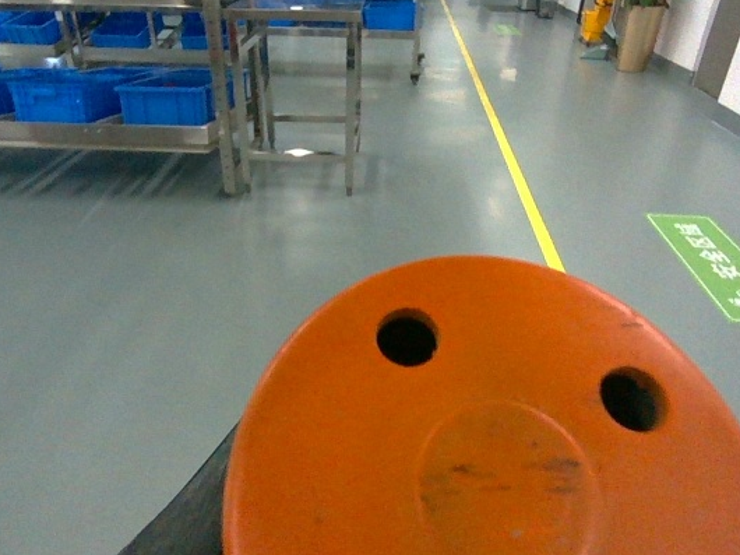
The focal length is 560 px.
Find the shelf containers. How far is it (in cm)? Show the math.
Position in the image: (168, 98)
Edge pixels: (121, 103), (212, 95)
Apparent span = √((212 − 121)² + (103 − 95)²) = 91 px
Actual span ≈ 35.4 cm
Depth = focal length × actual span / apparent span = 560 × 35.4 / 91 = 217.8 cm
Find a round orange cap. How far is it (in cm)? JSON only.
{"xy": [510, 441], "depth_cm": 7.4}
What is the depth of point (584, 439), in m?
0.07
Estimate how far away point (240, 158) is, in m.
2.49
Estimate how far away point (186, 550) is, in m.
0.08
